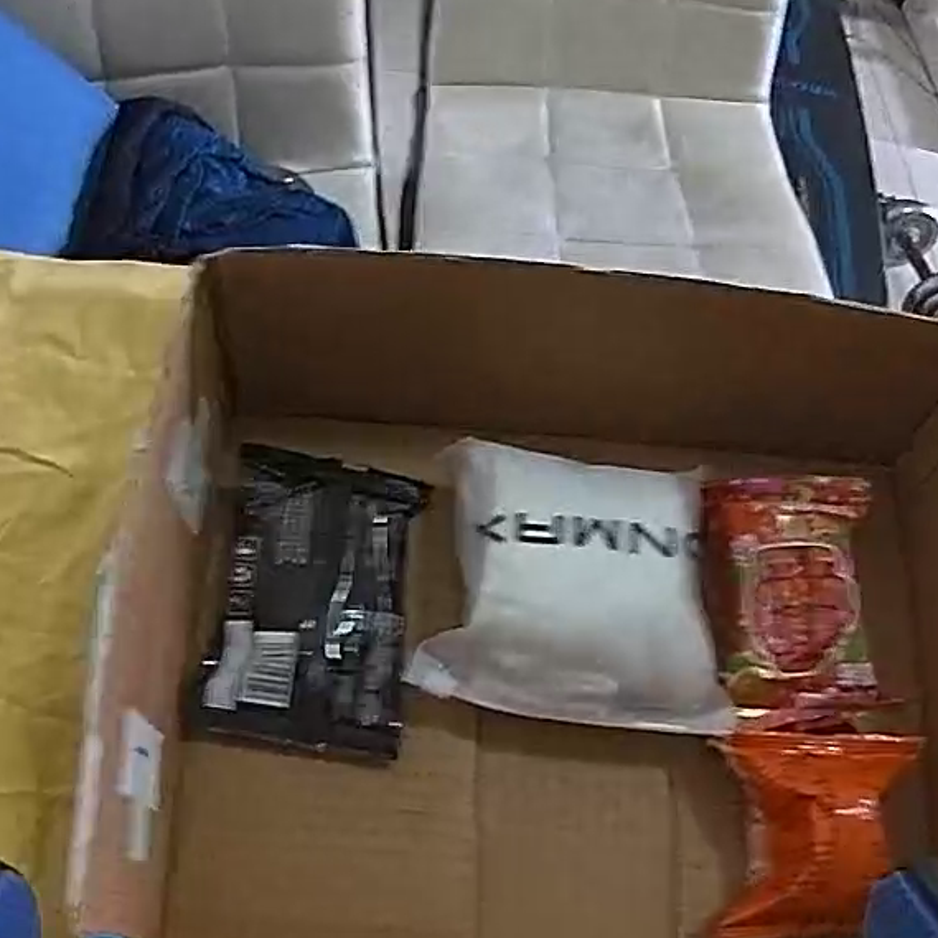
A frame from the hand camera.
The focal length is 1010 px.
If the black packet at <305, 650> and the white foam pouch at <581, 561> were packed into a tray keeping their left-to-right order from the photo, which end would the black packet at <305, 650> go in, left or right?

Left

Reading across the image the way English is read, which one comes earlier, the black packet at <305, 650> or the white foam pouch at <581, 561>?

The black packet

